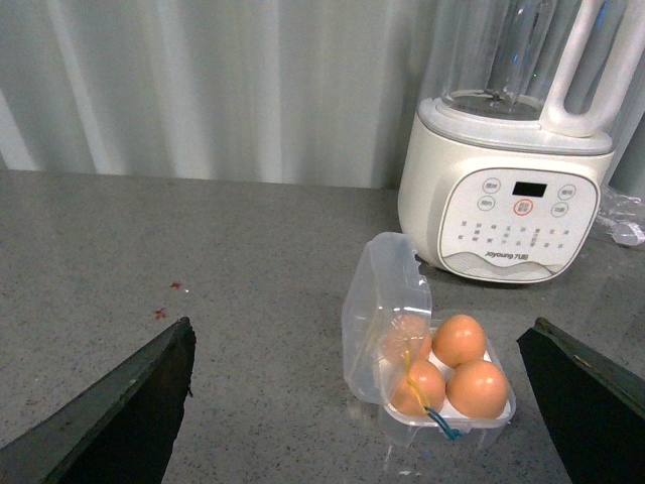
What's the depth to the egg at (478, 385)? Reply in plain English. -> In camera coordinates, the egg at (478, 385) has a depth of 283 mm.
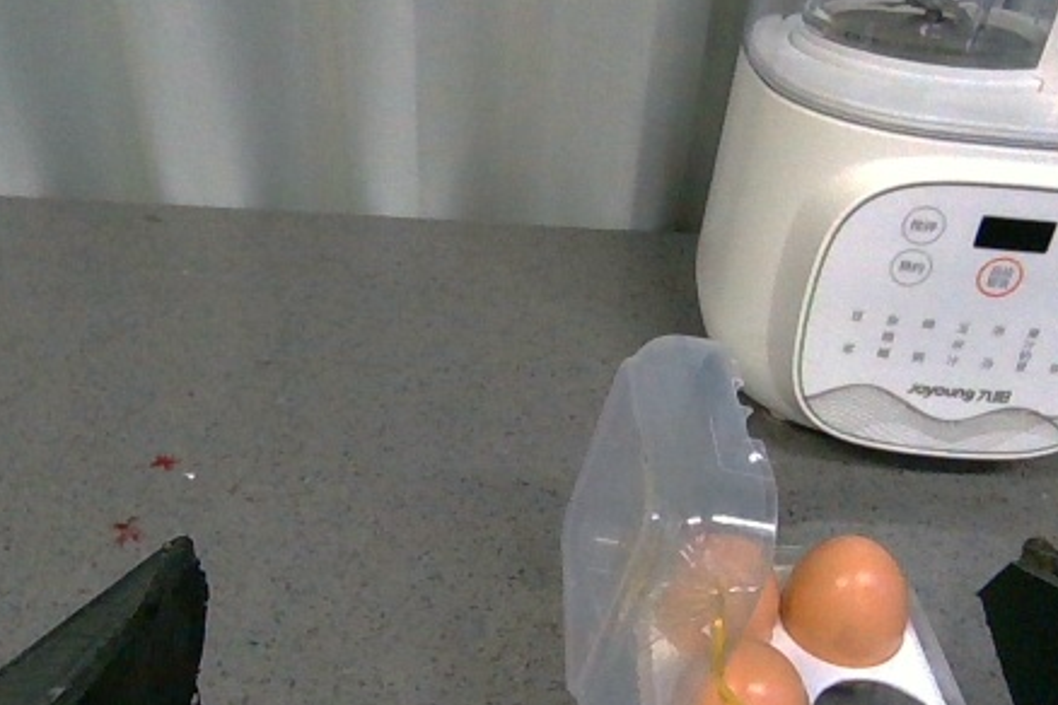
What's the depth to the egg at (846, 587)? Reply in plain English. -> In camera coordinates, the egg at (846, 587) has a depth of 322 mm.
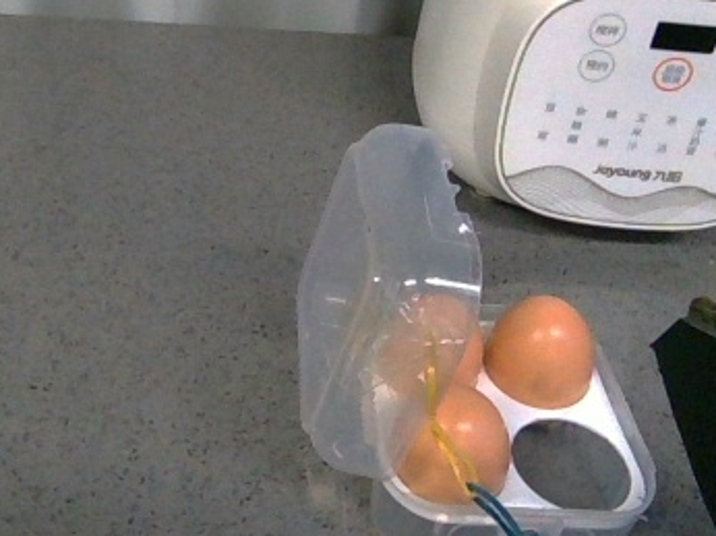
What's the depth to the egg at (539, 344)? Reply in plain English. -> In camera coordinates, the egg at (539, 344) has a depth of 321 mm.
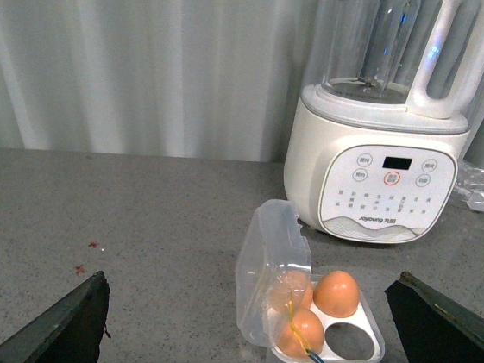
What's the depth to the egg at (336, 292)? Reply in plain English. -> In camera coordinates, the egg at (336, 292) has a depth of 321 mm.
